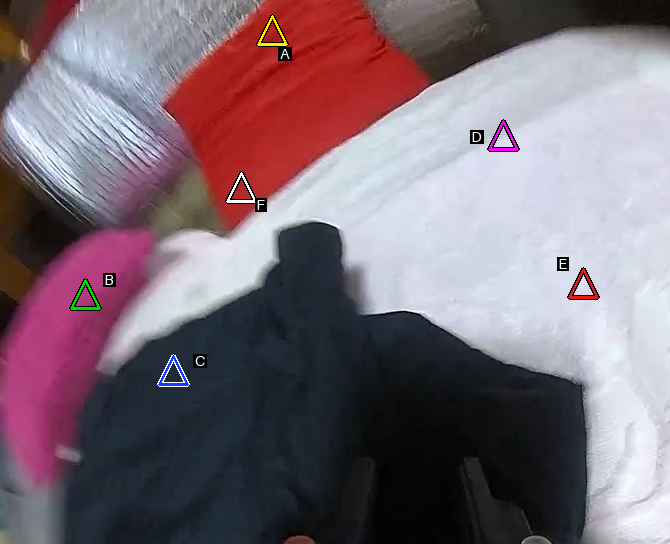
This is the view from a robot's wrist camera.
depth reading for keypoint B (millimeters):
480
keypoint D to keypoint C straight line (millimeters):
265
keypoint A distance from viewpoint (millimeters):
637
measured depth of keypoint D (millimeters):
253
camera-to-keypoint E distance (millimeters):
144
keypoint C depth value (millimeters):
241
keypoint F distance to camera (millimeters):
629
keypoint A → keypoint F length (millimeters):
300
